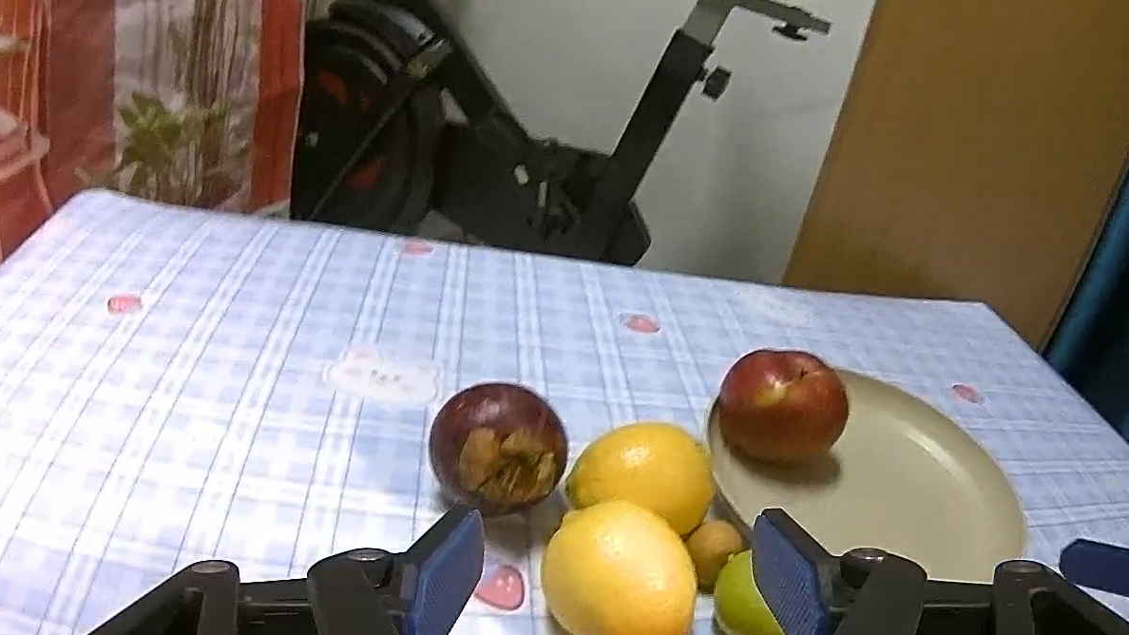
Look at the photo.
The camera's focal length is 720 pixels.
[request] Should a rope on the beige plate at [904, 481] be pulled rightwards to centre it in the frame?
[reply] no
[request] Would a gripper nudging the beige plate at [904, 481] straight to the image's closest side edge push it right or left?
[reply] right
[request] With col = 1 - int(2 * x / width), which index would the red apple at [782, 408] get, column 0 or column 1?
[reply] column 0
